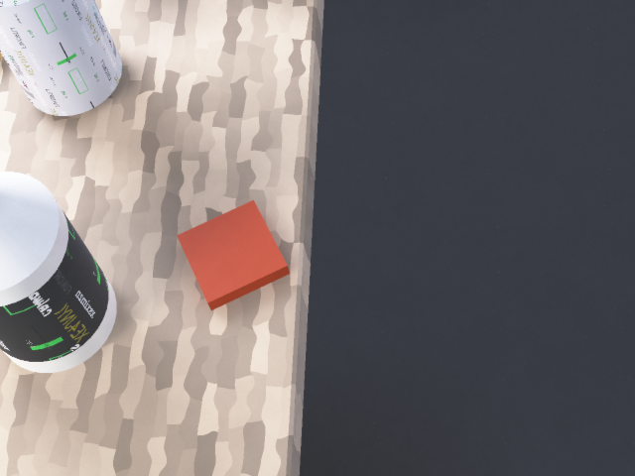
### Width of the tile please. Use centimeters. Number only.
4.6

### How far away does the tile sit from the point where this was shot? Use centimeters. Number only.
60.2

